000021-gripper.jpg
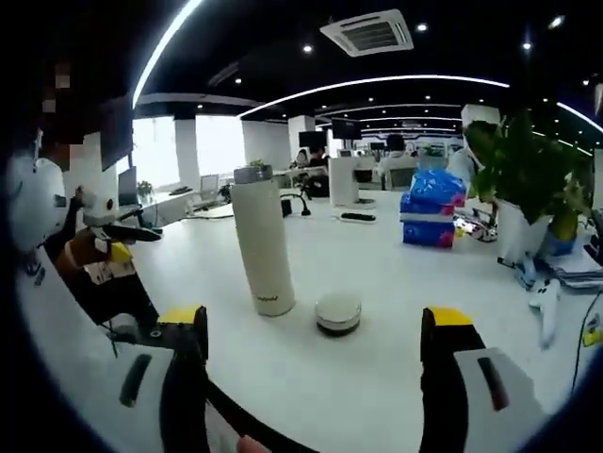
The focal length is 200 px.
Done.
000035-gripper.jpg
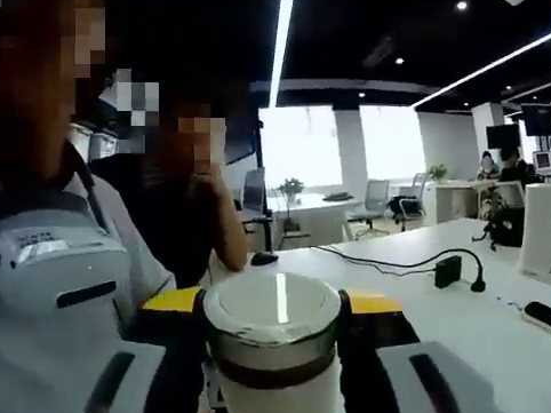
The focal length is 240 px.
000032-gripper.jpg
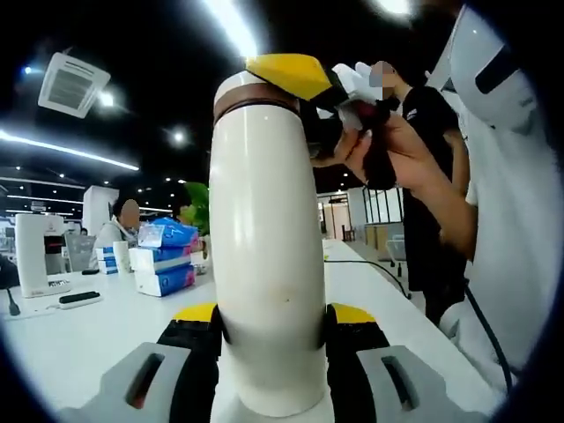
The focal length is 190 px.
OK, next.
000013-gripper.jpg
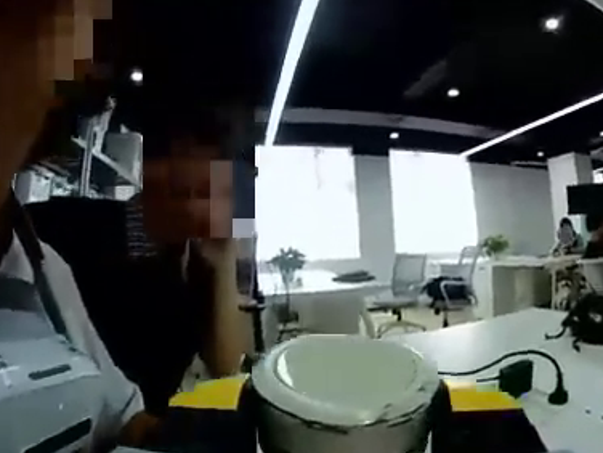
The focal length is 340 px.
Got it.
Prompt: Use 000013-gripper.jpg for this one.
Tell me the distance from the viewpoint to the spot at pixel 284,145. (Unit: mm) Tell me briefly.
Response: 5256 millimeters, roughly.

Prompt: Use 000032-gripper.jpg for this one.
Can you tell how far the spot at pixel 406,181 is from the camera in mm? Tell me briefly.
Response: 166 millimeters or so.

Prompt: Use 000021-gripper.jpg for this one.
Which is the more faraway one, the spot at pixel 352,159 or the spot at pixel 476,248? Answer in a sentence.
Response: The spot at pixel 352,159 is further away.

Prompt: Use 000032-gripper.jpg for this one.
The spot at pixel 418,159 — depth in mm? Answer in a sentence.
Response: I'd estimate 152 millimeters.

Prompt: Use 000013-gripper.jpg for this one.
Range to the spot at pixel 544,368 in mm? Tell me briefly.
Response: 536 millimeters, roughly.

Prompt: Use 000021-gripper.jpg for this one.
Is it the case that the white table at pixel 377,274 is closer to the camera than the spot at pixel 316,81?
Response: yes

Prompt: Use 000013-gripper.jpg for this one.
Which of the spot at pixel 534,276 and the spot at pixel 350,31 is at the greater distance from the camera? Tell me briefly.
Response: Farther: the spot at pixel 534,276

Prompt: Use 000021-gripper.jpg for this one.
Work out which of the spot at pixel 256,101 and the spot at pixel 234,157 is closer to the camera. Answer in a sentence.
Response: That would be the spot at pixel 256,101.

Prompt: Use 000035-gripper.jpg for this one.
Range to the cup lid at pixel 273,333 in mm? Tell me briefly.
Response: Close to 78 millimeters.

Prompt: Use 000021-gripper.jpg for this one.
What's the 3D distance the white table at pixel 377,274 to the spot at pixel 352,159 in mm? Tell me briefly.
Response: Looks like 556 millimeters.

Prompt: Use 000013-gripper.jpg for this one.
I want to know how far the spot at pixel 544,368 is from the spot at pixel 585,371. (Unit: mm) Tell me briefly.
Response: 100 millimeters

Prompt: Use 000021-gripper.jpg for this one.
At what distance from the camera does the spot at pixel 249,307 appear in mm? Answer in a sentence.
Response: It's roughly 290 millimeters from the lens.

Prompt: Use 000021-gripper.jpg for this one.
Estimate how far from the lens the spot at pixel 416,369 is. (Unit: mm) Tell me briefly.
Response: Looks like 152 millimeters.

